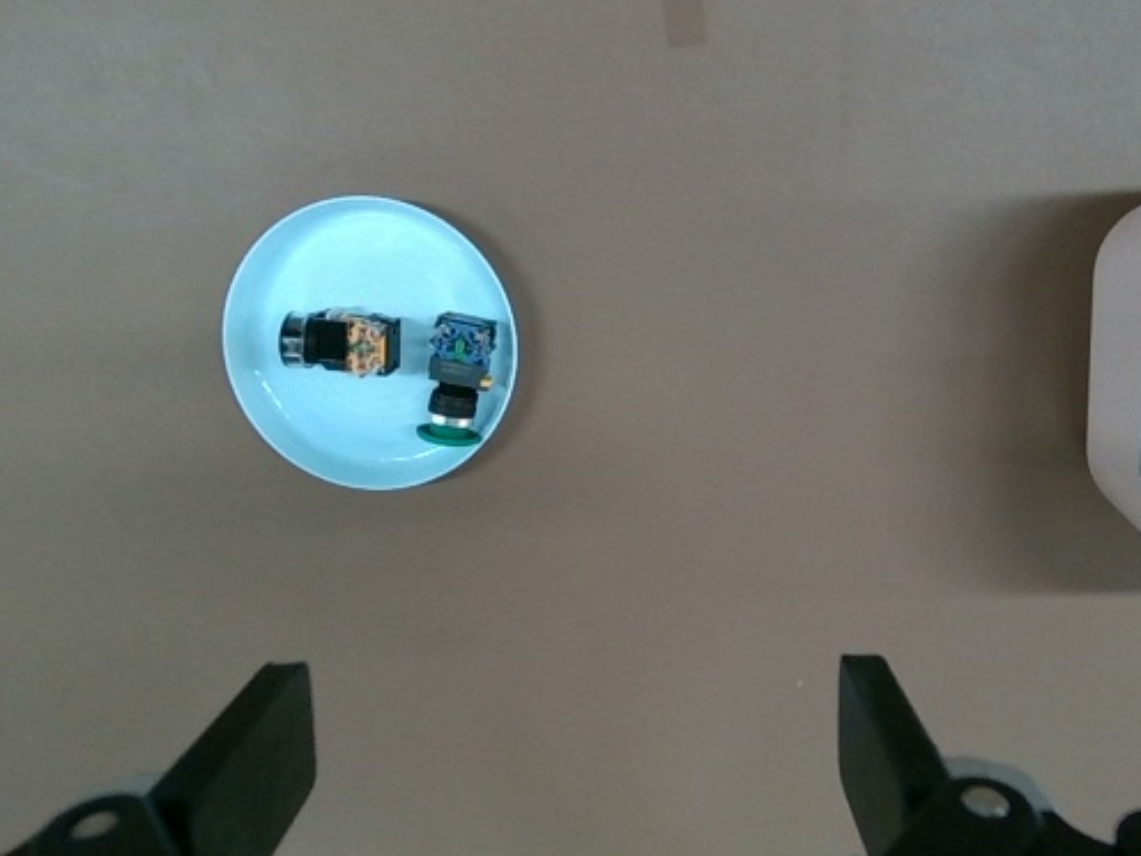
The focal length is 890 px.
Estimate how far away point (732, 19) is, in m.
0.522
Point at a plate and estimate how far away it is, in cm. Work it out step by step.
Pixel: (330, 438)
Opposite edges: (221, 342), (518, 342)
Size in pixels = 518 - 221 = 297 px
True size ≈ 18.5 cm
Depth = focal length × true size / size in pixels = 890 × 18.5 / 297 = 55.4 cm
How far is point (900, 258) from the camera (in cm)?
54.1
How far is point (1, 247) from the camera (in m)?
0.567
